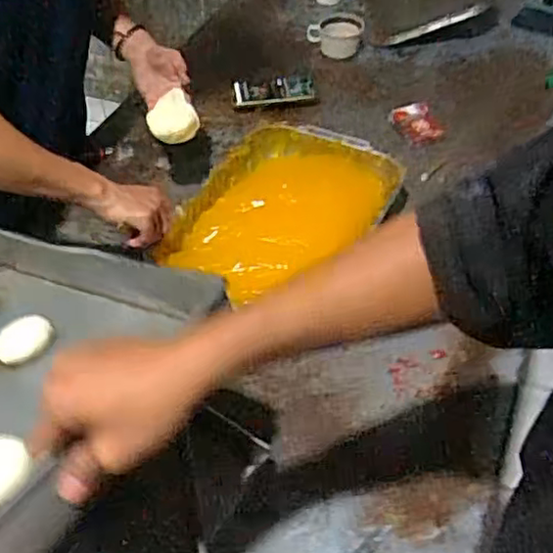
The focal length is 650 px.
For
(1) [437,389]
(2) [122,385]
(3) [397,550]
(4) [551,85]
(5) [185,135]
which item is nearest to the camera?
(2) [122,385]

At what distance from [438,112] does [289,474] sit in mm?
896

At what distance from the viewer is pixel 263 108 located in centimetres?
123.3

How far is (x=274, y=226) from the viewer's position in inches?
36.98

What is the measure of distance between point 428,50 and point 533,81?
22.0 cm

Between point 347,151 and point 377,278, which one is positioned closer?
point 377,278

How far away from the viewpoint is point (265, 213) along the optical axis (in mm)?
956

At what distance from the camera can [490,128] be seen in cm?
137.0

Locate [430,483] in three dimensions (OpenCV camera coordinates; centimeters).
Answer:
(17.2, 23.6, 76.5)

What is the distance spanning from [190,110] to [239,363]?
2.104 ft

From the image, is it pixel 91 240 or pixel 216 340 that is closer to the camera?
pixel 216 340

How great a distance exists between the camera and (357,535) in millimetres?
721

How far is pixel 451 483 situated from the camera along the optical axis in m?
0.766

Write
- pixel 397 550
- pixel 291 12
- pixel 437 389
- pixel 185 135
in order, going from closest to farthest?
pixel 397 550 → pixel 437 389 → pixel 185 135 → pixel 291 12

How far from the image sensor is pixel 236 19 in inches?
66.23

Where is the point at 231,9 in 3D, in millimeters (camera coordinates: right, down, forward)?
(-119, -693, 1680)

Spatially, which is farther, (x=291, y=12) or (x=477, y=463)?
(x=291, y=12)

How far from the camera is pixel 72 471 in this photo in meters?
0.430

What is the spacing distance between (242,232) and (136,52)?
13.87 inches

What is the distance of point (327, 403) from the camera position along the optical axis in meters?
0.807

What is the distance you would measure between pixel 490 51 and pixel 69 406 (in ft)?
4.105

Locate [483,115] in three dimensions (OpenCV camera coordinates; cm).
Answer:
(41.7, -32.9, 136.8)

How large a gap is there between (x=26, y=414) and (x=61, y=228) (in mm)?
464
